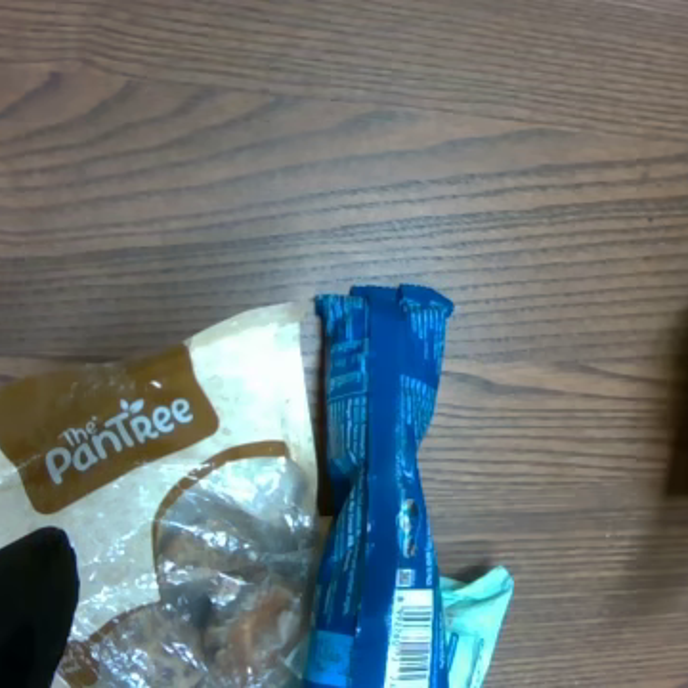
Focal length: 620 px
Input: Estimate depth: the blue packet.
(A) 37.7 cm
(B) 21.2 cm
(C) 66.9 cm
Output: B
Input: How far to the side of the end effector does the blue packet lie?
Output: Left by 0.5 cm
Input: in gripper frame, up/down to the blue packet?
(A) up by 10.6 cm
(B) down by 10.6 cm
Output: B
